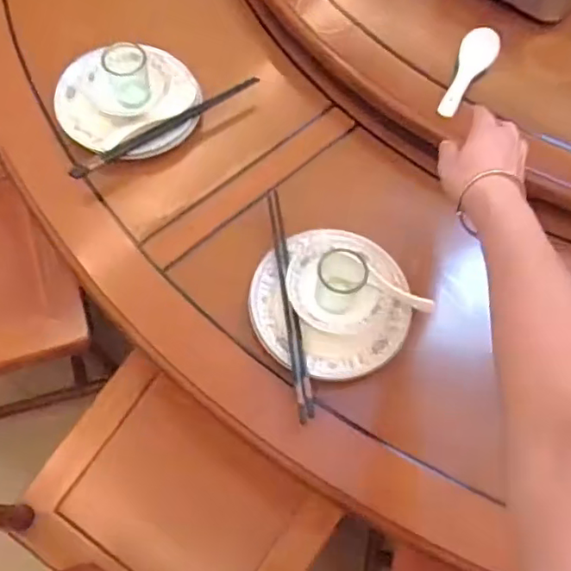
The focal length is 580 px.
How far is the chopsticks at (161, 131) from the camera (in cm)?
71.1
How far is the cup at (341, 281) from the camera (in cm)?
62.6
